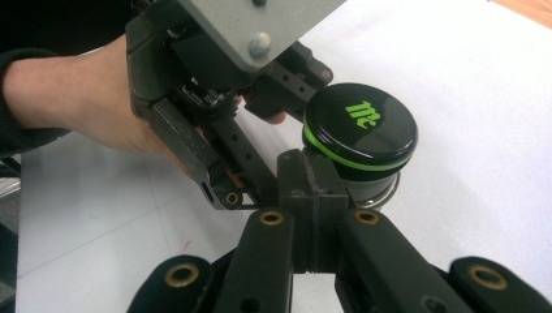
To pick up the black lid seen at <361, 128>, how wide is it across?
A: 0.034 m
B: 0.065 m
A
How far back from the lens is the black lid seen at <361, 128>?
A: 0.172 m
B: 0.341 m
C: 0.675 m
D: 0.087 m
D
